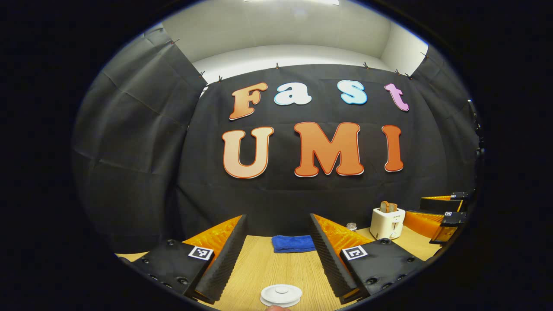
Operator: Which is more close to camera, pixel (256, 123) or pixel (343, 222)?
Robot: Pixel (343, 222) is closest.
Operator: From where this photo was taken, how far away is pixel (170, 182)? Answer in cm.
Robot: That's 63.1 centimeters.
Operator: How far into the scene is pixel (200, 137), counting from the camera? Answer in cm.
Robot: About 82.6 centimeters.
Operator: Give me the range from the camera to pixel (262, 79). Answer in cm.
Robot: 90.7 centimeters.
